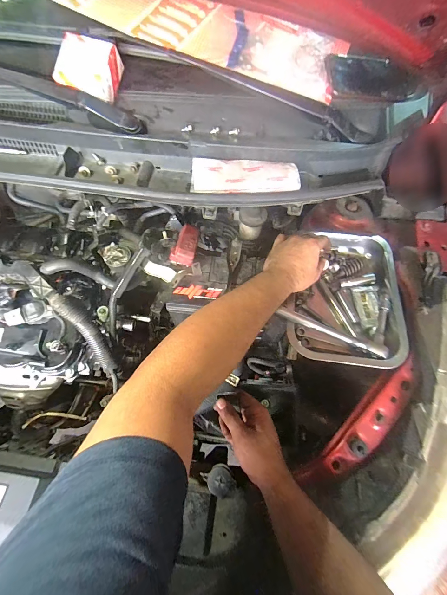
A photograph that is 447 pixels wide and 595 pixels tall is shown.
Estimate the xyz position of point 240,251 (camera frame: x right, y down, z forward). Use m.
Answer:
(0.033, -0.090, 0.526)

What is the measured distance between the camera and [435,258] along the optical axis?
1.516 ft

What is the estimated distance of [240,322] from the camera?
0.319 meters

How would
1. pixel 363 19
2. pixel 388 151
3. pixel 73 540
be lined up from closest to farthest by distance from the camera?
1. pixel 73 540
2. pixel 363 19
3. pixel 388 151

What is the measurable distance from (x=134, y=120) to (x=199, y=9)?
23.8cm

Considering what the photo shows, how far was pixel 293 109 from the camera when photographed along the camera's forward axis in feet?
1.598

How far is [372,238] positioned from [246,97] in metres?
0.350

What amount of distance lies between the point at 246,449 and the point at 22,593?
0.268m

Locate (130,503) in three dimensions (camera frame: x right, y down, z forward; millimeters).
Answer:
(-56, 125, 163)

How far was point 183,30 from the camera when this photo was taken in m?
0.483

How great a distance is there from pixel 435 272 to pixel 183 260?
17.33 inches

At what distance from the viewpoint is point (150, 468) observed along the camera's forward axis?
0.603 feet

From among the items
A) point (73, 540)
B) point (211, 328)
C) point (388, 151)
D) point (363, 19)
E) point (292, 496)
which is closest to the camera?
point (73, 540)

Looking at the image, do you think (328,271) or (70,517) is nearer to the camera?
(70,517)

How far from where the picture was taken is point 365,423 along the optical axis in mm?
426

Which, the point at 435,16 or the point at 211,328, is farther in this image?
the point at 435,16

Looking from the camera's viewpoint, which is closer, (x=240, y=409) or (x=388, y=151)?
(x=240, y=409)

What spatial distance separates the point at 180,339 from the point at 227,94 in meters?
0.474

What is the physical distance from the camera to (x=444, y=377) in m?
0.415

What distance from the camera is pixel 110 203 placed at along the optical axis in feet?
1.987

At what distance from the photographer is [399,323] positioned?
0.441 metres

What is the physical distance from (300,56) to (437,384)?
606 millimetres

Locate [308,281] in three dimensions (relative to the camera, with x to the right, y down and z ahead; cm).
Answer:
(12.9, -2.4, 40.7)
